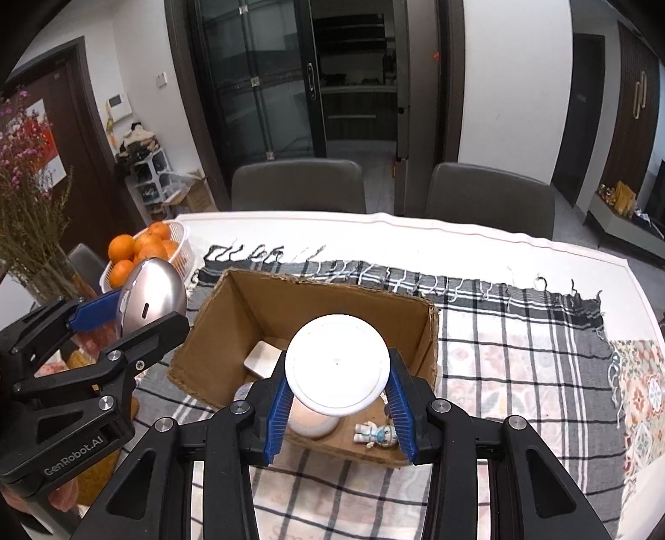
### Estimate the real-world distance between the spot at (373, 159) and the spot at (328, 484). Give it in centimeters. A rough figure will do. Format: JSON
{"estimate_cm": 284}

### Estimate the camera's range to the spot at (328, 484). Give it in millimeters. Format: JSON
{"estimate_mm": 234}

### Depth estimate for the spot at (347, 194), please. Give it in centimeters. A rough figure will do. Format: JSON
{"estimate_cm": 61}

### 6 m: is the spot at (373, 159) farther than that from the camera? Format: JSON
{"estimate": false}

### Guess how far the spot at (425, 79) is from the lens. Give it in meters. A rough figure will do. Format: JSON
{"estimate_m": 1.09}

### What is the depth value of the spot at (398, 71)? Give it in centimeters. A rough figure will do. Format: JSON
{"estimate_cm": 112}

